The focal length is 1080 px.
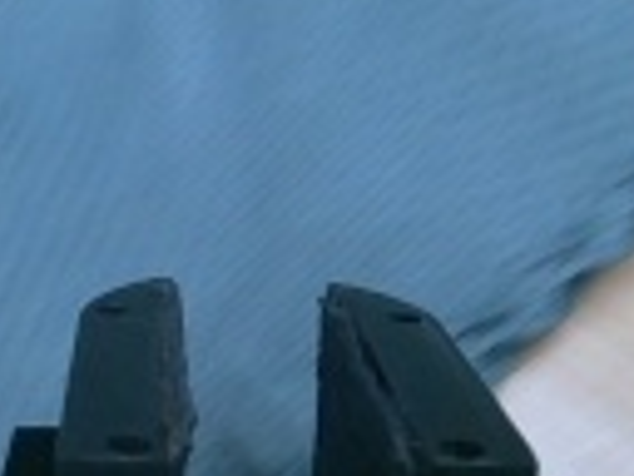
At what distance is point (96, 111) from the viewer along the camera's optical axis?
0.15 metres

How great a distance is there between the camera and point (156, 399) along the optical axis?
76 millimetres

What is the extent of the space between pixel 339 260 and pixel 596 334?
32mm

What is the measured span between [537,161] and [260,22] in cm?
4.5

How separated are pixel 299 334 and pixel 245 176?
0.103 ft

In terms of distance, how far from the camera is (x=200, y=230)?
14.0 cm

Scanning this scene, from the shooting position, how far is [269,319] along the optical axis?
125mm

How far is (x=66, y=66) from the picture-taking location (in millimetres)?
155

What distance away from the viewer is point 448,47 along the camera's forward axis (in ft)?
0.53

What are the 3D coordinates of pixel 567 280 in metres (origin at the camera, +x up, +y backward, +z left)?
(-0.005, -0.138, -0.030)

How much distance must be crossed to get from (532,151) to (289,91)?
34mm

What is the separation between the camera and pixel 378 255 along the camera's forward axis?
13.9 cm

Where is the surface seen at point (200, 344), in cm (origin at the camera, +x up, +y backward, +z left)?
(-1.2, -12.1, 1.3)

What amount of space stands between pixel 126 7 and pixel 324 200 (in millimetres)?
46

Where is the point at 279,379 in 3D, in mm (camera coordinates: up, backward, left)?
(-15, -117, 4)

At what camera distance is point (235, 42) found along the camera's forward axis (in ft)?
0.53

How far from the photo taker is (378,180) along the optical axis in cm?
14.6
